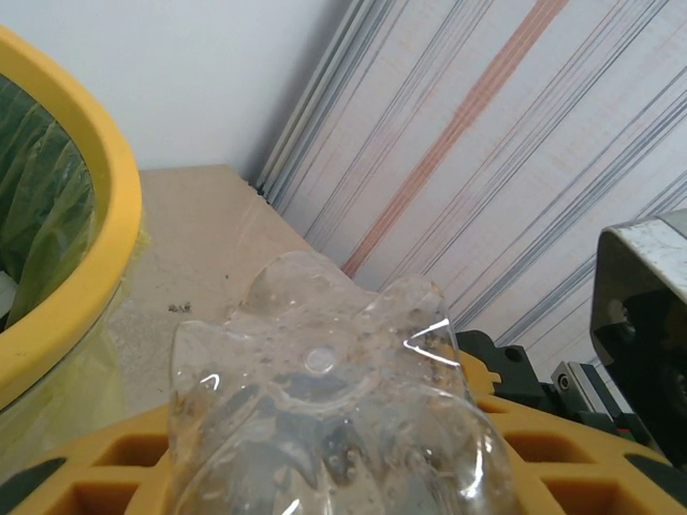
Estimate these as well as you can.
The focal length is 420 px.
Range to the surface at column 366, row 230?
A. 369 millimetres
B. 812 millimetres
Answer: B. 812 millimetres
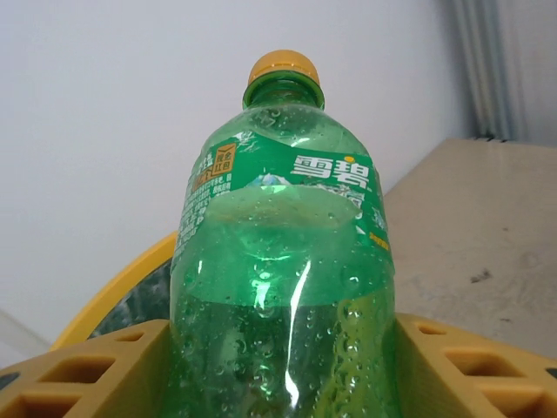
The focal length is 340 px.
Range to the surface at column 84, row 242?
A. 924 millimetres
B. 492 millimetres
C. 1736 millimetres
D. 262 millimetres
Answer: B. 492 millimetres
